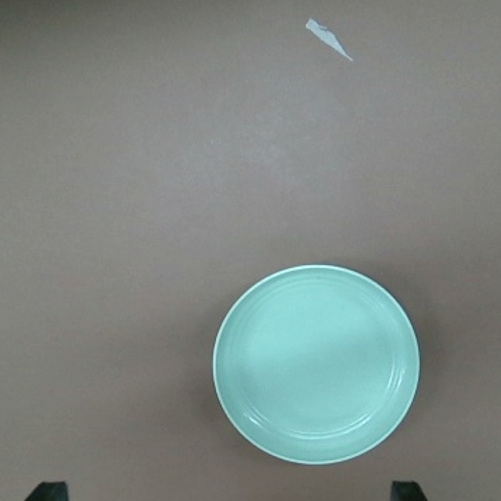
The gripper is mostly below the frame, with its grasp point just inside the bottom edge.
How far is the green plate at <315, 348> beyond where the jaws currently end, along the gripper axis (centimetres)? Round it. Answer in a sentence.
Depth-wise, along the approach, the green plate at <315, 348> lies in front of the fingers by 38 centimetres.
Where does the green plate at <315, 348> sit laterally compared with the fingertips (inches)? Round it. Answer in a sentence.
For the fingers to line up with the green plate at <315, 348>, the hand should shift 2 inches right.
